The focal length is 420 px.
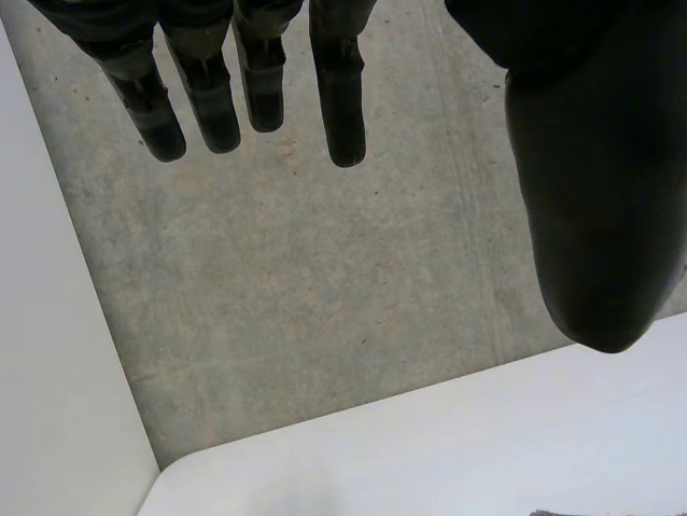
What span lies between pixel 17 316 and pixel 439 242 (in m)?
0.55

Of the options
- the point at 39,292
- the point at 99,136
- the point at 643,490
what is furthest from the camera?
the point at 99,136

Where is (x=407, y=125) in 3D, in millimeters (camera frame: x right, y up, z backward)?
(94, 195, -623)

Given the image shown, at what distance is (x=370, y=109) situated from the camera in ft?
2.02

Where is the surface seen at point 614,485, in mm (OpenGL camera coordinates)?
(270, -227, -415)

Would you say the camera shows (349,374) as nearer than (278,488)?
No

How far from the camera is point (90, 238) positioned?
0.61 metres

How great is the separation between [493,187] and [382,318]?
0.26 meters

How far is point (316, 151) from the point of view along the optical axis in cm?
61.6

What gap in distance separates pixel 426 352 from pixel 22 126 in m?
0.65

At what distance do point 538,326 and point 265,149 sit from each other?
512 millimetres

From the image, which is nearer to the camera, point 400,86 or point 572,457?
point 572,457

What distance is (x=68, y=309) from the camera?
21.33 inches

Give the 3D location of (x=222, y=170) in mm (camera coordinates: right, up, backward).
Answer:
(-174, 126, -609)

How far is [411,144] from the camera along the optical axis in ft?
2.06

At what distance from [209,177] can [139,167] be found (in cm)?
9.8

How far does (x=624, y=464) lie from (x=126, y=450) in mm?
611

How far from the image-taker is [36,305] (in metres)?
0.49

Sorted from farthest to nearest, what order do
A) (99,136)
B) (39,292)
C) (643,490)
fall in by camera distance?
(99,136), (39,292), (643,490)

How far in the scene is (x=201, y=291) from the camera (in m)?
0.63

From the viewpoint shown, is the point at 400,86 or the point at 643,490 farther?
the point at 400,86

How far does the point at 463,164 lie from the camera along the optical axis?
0.64 metres

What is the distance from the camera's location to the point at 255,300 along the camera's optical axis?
0.64 metres
